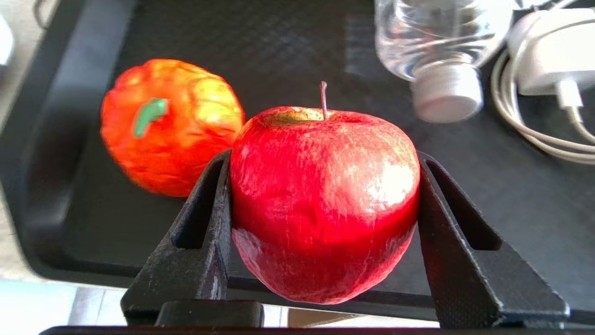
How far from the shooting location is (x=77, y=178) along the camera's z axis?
23.4 cm
